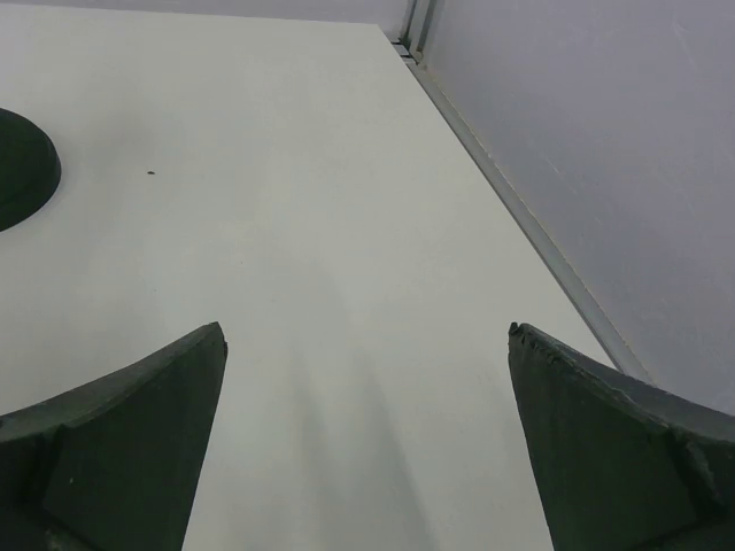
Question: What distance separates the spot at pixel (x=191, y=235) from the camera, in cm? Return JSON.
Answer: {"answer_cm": 30.0}

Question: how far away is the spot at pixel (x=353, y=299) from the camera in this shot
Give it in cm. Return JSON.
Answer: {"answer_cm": 29.3}

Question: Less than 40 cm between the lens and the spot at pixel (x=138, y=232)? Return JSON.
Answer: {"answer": true}

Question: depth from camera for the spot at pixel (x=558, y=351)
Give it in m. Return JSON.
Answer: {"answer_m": 0.113}

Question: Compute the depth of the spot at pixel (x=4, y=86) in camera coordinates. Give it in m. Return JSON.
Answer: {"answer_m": 0.357}

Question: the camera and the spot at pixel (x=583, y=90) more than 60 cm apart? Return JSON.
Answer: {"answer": false}

